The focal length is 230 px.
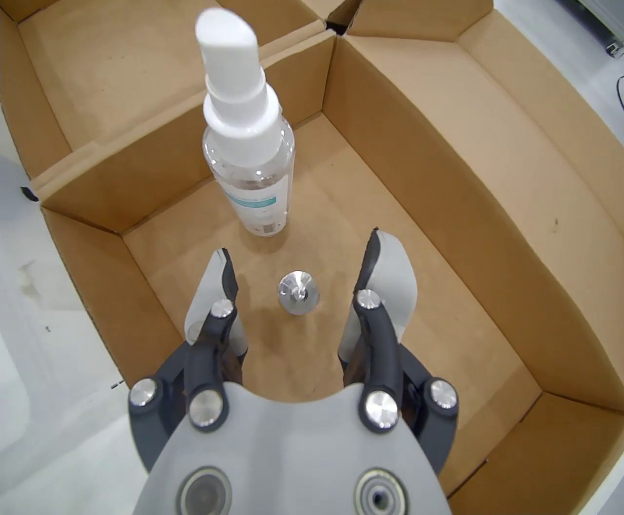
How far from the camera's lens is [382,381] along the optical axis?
63 mm

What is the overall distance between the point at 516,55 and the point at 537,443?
368mm

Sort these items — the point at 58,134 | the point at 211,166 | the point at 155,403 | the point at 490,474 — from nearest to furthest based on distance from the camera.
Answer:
the point at 155,403
the point at 211,166
the point at 490,474
the point at 58,134

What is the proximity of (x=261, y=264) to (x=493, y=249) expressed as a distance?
164mm

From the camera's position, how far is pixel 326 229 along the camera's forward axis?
189 millimetres

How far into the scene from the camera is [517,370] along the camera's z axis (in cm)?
17.5

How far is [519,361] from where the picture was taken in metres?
0.177

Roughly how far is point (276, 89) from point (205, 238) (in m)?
0.120

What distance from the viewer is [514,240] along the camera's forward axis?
135 mm

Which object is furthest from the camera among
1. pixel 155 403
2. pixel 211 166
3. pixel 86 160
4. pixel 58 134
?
pixel 58 134

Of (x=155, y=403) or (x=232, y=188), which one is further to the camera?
(x=232, y=188)

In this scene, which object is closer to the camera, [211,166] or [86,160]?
[211,166]

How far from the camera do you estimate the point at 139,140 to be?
128mm

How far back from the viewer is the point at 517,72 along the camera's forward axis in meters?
0.229

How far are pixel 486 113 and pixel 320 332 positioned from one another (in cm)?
22.0

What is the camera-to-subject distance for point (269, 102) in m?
0.077

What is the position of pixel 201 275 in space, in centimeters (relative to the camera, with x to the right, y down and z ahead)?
(-7.8, 2.1, 17.6)

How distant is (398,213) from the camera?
0.641 feet

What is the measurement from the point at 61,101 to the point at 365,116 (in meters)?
0.278

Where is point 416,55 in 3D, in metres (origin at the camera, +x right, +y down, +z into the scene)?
(0.090, -0.153, 0.175)

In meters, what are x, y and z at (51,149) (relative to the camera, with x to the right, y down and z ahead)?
(-0.186, -0.072, 0.158)

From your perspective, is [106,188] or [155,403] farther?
[106,188]
